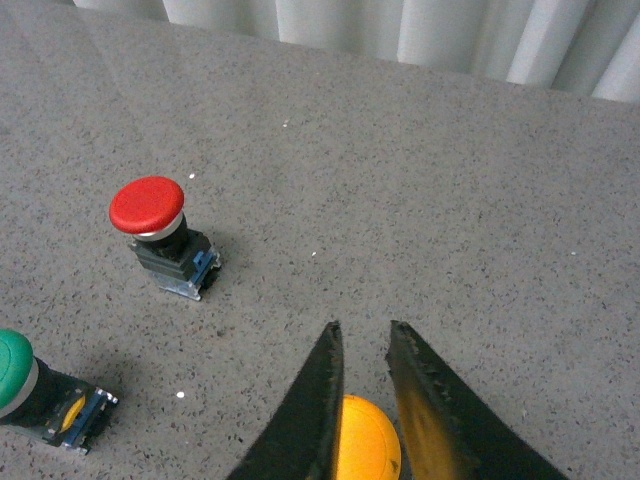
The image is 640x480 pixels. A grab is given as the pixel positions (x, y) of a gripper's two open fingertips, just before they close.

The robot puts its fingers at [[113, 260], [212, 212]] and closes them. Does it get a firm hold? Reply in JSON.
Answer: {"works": true}

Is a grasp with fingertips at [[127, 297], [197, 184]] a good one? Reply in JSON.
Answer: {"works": true}

